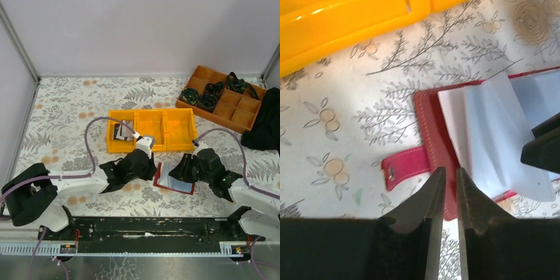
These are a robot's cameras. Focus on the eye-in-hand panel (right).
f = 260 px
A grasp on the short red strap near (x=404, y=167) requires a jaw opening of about 2 cm.
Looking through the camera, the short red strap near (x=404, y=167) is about 19 cm away.
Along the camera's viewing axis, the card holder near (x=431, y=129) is 20 cm out.
